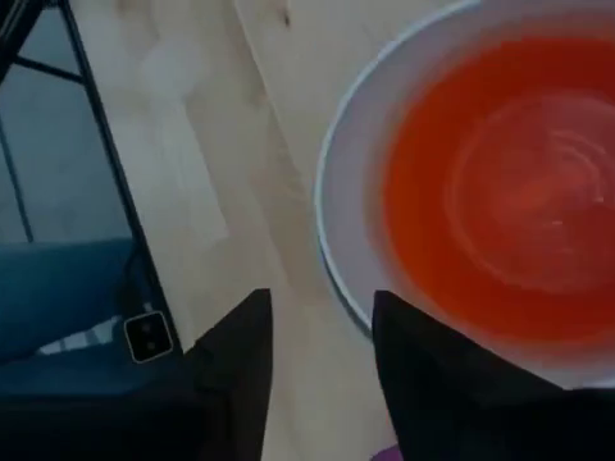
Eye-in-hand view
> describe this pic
A blurry view past two black gripper fingers at a white bowl with a red-orange inside on a light wooden table, with blue fabric and a grey floor beyond the table's edge.
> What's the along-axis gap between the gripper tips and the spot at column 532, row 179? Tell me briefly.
Close to 10.9 centimeters.
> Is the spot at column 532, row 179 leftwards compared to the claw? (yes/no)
no
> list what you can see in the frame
A white bowl with a red-orange inside, a light wooden tabletop, black gripper fingers, a bit of something purple at the bottom edge, and some blue fabric and a dark frame off to the left.
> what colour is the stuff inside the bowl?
It's red-orange.
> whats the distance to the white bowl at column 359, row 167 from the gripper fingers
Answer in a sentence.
The gap is 11.0 centimeters.
